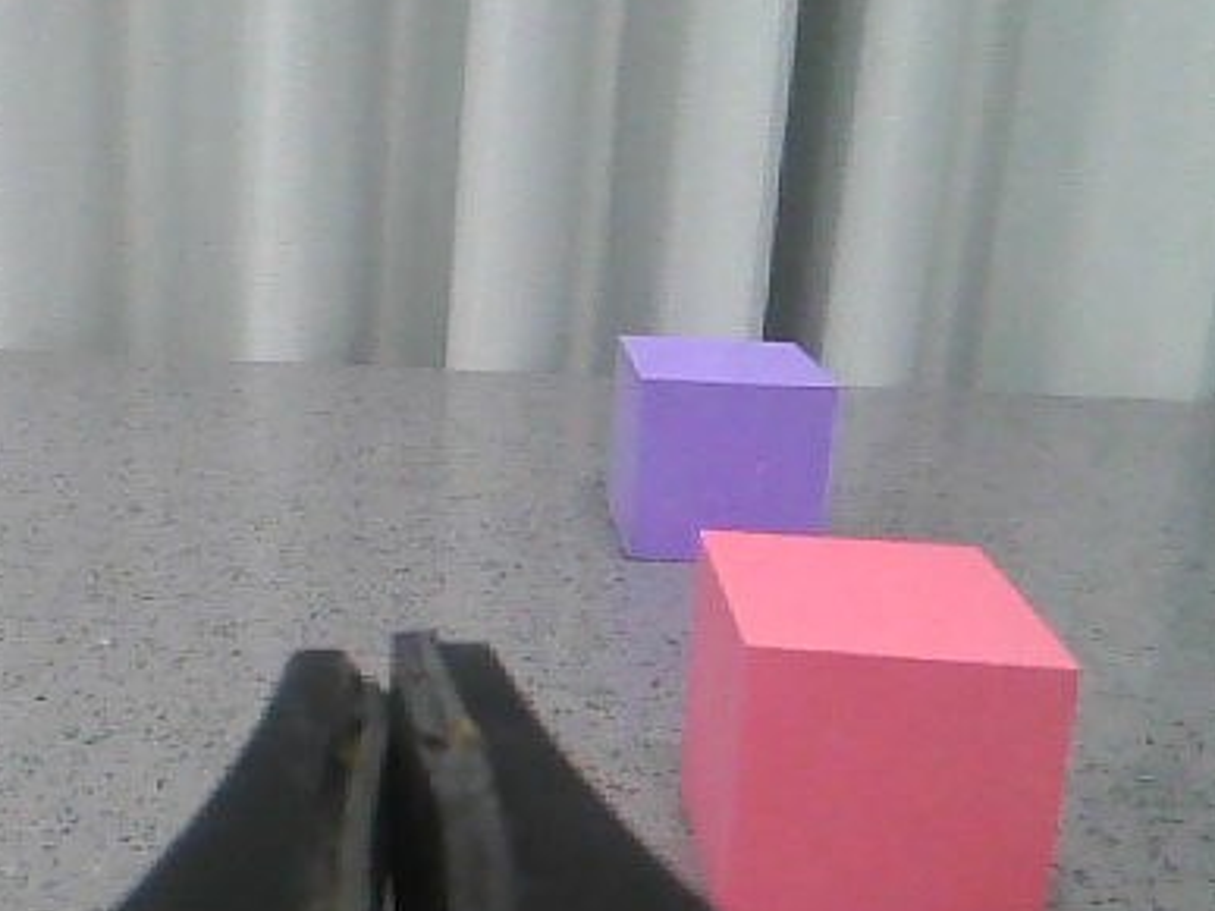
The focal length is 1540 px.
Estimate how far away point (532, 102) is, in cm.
69.5
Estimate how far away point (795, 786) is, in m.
0.29
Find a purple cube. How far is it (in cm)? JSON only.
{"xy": [726, 419], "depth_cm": 47.7}
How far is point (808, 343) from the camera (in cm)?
74.1
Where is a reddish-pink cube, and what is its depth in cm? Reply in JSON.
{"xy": [877, 686], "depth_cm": 28.3}
